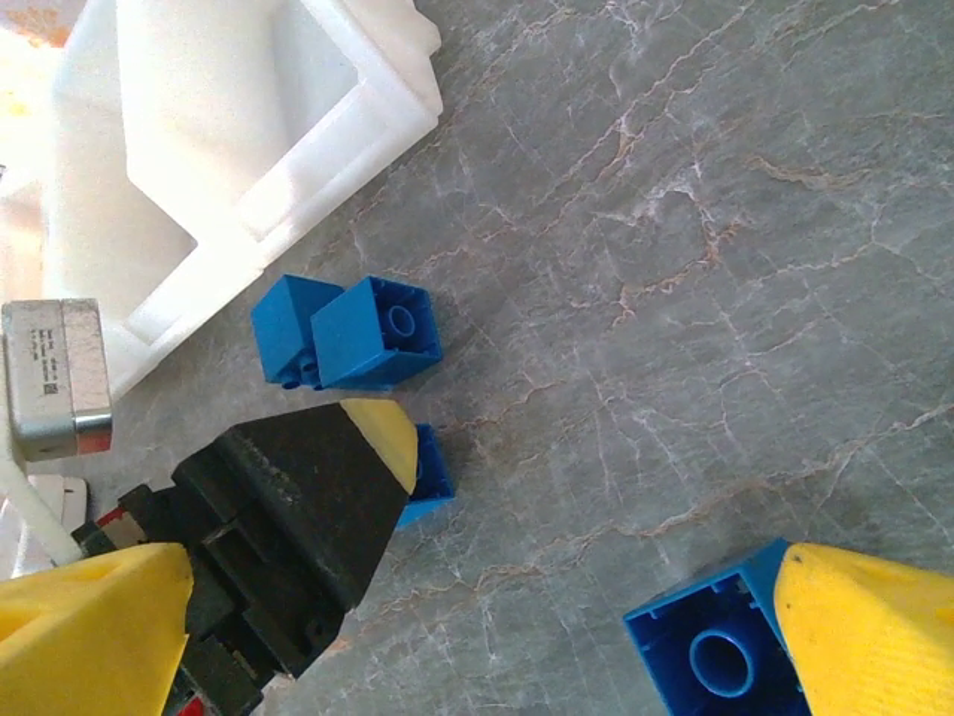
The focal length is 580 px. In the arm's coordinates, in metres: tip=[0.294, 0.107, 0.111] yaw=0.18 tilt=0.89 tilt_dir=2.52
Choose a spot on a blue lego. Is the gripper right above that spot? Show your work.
Blue lego: pixel (716, 657)
Spot straight below the gripper: (704, 512)
Offset right in the image: about 0.014 m
Offset up in the image: about -0.026 m
Image right, in the arm's axes = (cos(yaw), sin(yaw)) = (cos(0.18), sin(0.18)) = (0.984, 0.179)
Image up, in the arm's axes = (-sin(yaw), cos(yaw)) = (-0.179, 0.984)
Move = offset right * image right + offset up * image up = 0.014 * (0.984, 0.179) + (-0.026) * (-0.179, 0.984) = (0.018, -0.023) m
New position = tip + move = (0.294, 0.107) + (0.018, -0.023) = (0.312, 0.084) m
Distance to move = sqrt(0.018^2 + (-0.023)^2) = 0.029 m
Lined up (within 0.02 m)? 0.029 >= 0.02, so no
